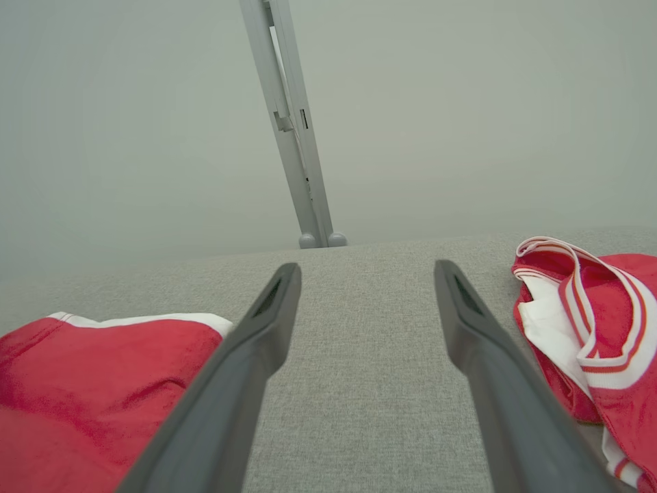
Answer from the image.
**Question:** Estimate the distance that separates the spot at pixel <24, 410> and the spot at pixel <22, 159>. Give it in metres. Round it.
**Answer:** approx 0.83 m

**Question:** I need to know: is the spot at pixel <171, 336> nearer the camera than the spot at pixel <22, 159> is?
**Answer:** yes

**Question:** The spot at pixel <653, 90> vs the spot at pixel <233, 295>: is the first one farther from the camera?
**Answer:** yes

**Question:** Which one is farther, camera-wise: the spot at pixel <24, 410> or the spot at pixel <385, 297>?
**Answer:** The farther one is the spot at pixel <385, 297>.

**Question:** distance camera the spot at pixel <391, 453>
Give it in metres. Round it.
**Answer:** Close to 0.20 m.

